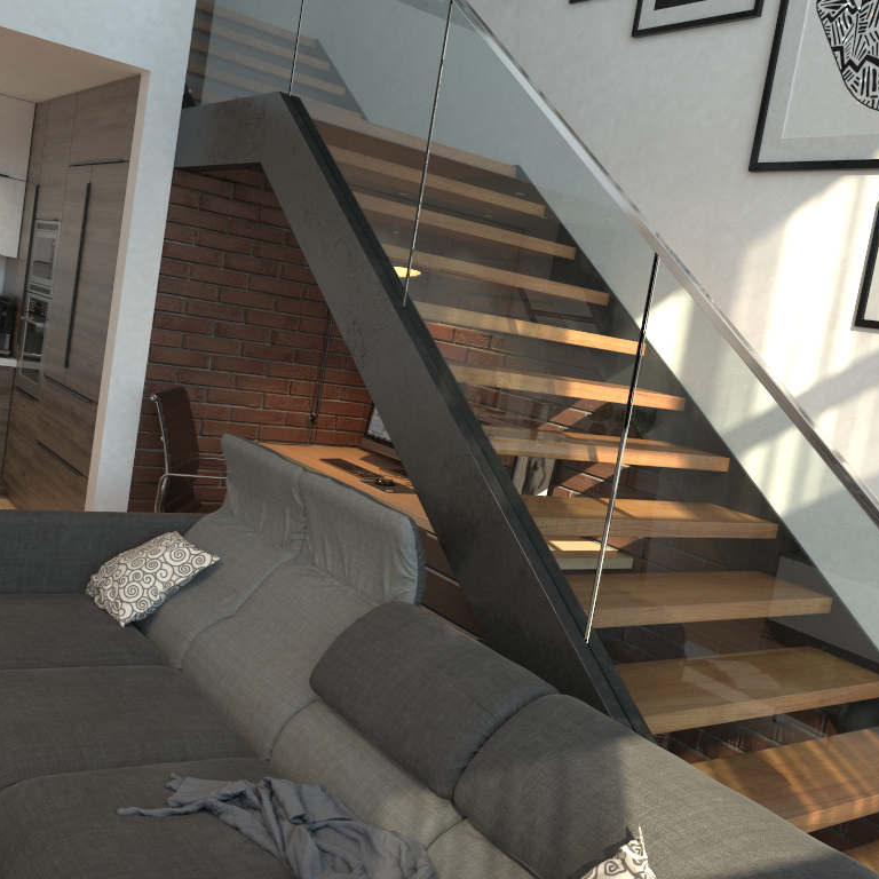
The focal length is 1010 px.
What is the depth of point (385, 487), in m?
4.540
